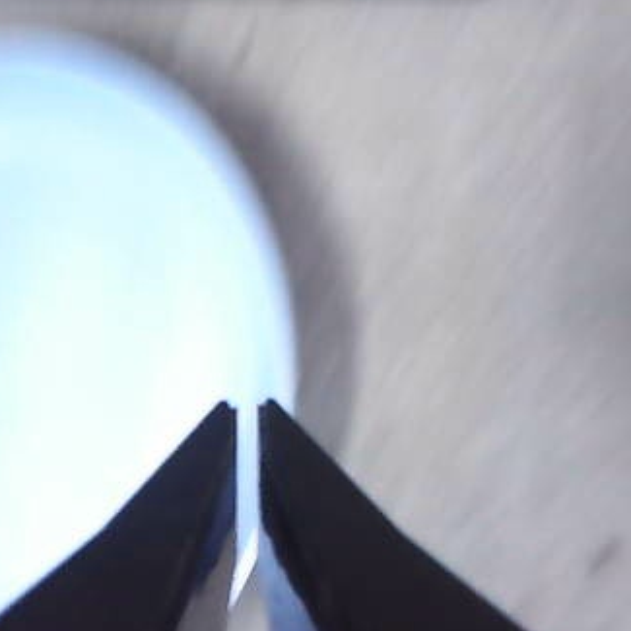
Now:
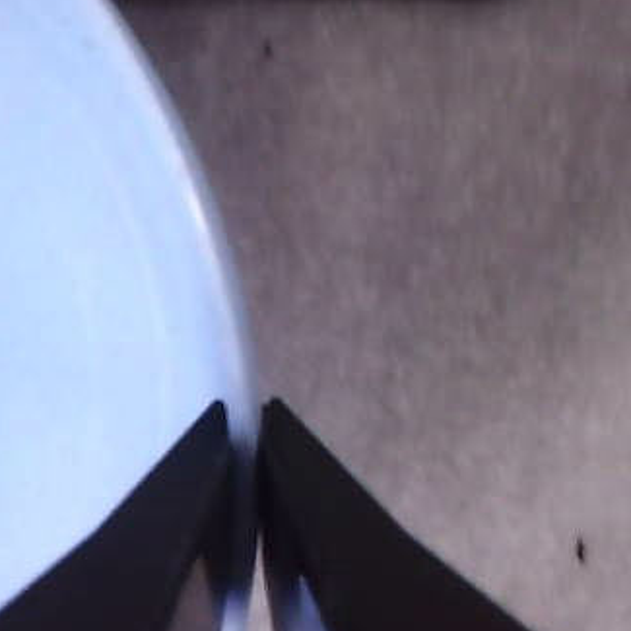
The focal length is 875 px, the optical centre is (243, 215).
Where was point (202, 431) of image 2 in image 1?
on the gripper
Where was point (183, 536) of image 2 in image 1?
on the gripper
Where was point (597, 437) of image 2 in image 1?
[612, 439]
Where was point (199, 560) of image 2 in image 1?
on the gripper
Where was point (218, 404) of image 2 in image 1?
on the gripper
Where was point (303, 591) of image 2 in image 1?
on the gripper
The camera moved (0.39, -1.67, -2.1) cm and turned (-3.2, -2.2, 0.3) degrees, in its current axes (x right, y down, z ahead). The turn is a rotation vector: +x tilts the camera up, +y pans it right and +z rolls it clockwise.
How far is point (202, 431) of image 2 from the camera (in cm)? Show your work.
In image 1: it moves with the camera, so can't triangulate
Estimated depth ≈ 11.1 cm
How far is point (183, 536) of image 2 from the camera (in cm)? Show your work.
In image 1: it moves with the camera, so can't triangulate
Estimated depth ≈ 8.3 cm
